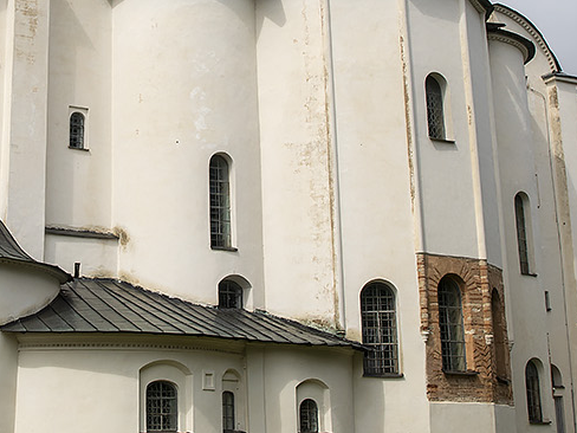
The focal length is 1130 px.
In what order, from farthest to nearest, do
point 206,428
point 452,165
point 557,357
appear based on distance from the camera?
point 557,357, point 452,165, point 206,428

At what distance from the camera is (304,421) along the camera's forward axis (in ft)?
78.1

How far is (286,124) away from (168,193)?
3201 mm

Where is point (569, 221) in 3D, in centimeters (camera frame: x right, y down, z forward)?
(768, 8, 3318)

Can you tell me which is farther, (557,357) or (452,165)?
(557,357)

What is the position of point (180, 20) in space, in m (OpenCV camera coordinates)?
(-2.48, -4.52, 25.89)

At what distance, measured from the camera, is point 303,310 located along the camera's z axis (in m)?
25.2

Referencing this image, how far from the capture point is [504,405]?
2581 centimetres

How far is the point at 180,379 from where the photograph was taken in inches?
862

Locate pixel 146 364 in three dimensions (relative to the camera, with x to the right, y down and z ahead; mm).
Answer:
(-2696, 2791, 21476)

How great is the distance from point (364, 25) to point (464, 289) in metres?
6.23

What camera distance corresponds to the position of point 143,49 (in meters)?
25.9

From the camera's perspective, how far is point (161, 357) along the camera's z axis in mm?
21651

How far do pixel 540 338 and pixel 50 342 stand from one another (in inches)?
519

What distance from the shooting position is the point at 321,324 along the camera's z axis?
81.6ft

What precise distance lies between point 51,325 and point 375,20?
10.3m

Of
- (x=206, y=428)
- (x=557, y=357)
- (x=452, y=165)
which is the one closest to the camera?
(x=206, y=428)

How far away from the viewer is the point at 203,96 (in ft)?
84.2

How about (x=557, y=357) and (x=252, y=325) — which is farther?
(x=557, y=357)

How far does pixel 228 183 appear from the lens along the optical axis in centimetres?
2583

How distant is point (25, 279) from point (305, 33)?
8882 millimetres

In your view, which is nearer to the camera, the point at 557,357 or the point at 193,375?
the point at 193,375

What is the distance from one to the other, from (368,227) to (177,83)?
5.30 m
